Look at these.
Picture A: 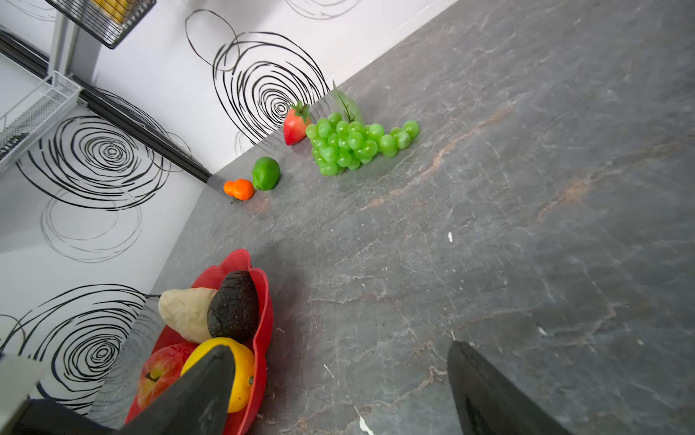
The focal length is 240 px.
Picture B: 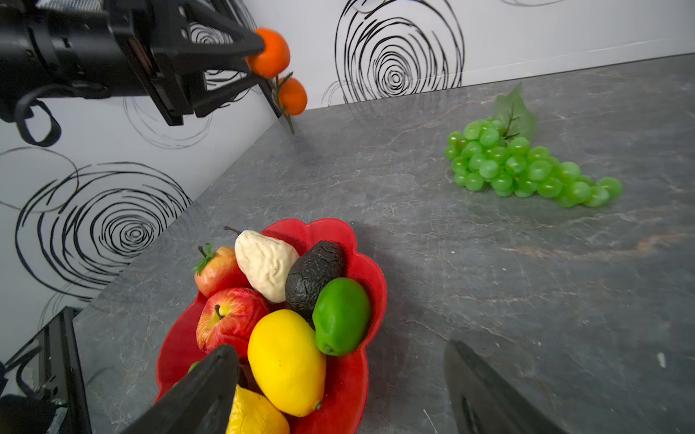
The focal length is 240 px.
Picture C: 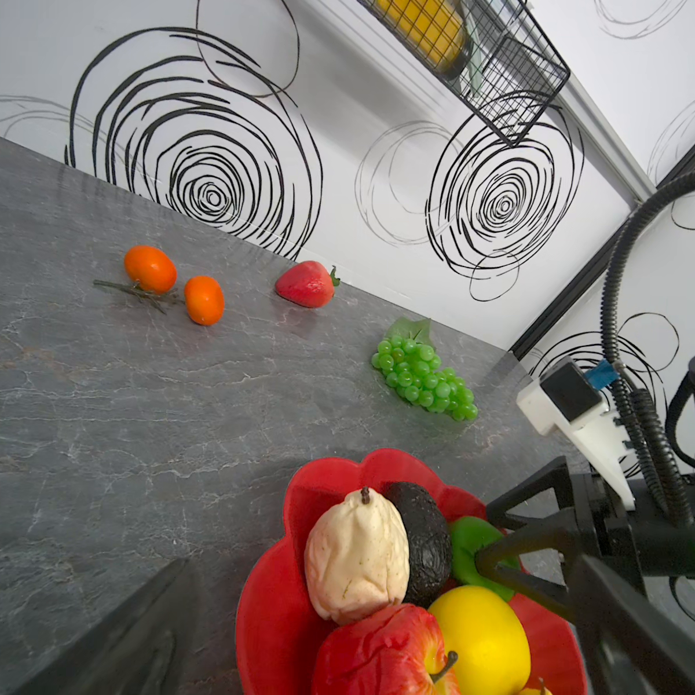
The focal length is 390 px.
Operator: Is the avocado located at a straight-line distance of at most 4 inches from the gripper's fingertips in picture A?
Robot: no
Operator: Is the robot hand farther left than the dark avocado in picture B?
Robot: no
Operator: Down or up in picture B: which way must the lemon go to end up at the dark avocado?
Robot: up
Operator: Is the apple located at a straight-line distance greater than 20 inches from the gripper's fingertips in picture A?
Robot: no
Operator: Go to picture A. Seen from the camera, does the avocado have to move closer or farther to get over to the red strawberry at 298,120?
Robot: farther
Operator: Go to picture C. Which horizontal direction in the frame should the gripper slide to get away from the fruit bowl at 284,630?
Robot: right
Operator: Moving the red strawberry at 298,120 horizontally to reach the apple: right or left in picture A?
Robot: left
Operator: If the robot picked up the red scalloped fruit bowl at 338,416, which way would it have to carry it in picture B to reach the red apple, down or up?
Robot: up
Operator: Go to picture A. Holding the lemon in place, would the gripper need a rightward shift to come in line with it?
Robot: no
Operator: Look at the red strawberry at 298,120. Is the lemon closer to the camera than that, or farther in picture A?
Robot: closer
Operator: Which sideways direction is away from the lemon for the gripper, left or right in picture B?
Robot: right
